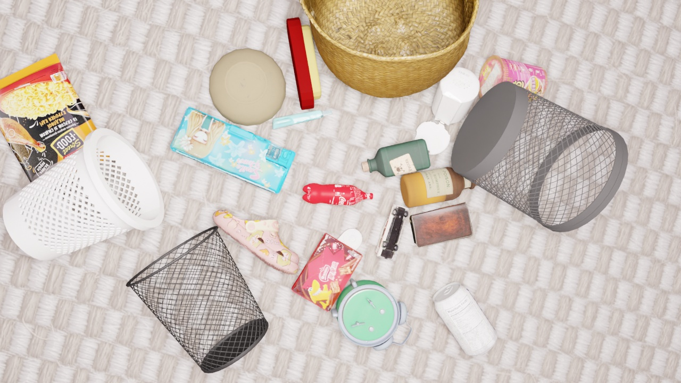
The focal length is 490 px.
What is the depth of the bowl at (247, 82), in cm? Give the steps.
Edge pixels: (247, 48), (247, 125)
True span ≈ 15.1 cm
Apparent span = 125 - 48 = 77 px
Depth = focal length × true span / apparent span = 490 × 15.1 / 77 = 96.1 cm
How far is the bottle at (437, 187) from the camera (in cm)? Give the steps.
Edge pixels: (402, 197), (475, 184)
True span ≈ 15.0 cm
Apparent span = √((475 - 402)² + (197 - 184)²) = 74 px
Depth = focal length × true span / apparent span = 490 × 15.0 / 74 = 99.3 cm
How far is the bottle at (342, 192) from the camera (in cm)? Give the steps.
Edge pixels: (304, 192), (373, 196)
True span ≈ 13.9 cm
Apparent span = √((373 - 304)² + (196 - 192)²) = 69 px
Depth = focal length × true span / apparent span = 490 × 13.9 / 69 = 98.7 cm
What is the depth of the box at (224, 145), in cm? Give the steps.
Edge pixels: (178, 127), (288, 173)
True span ≈ 23.3 cm
Apparent span = √((288 - 178)² + (173 - 127)²) = 119 px
Depth = focal length × true span / apparent span = 490 × 23.3 / 119 = 95.9 cm
